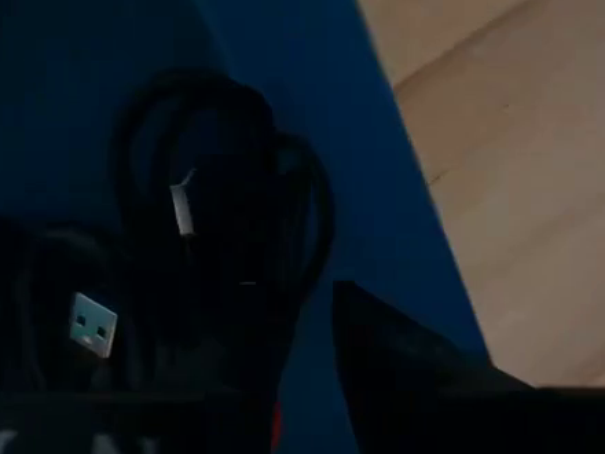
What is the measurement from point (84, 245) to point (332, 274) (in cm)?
7.2

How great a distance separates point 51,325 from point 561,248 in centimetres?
16.7

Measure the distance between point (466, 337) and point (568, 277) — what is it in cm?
4.5

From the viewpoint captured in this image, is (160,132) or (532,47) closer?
(160,132)

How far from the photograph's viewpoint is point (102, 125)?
0.365 feet

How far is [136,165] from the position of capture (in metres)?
0.116

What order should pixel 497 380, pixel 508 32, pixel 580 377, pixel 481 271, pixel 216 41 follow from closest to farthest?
1. pixel 497 380
2. pixel 216 41
3. pixel 508 32
4. pixel 481 271
5. pixel 580 377

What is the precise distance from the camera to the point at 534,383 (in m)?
0.178

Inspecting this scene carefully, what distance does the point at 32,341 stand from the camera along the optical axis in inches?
4.42

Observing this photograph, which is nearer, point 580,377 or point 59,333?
point 59,333

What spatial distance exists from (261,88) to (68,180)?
57mm

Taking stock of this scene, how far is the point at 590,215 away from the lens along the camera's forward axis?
0.162m

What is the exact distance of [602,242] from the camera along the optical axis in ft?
0.549

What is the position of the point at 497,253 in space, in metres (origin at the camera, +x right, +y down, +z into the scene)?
(0.066, 0.009, 0.156)

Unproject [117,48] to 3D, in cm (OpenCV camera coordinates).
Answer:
(-4.6, -4.4, 10.7)

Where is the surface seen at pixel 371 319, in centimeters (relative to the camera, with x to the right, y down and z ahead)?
(1.2, 1.7, 8.1)

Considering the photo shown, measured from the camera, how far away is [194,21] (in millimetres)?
110

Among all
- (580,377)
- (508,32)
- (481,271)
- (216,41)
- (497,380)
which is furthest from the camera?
(580,377)

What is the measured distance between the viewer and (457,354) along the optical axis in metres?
0.071

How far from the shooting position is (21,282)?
0.364ft

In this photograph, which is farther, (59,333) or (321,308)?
(321,308)

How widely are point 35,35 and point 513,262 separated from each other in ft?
0.523

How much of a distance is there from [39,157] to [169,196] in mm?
34
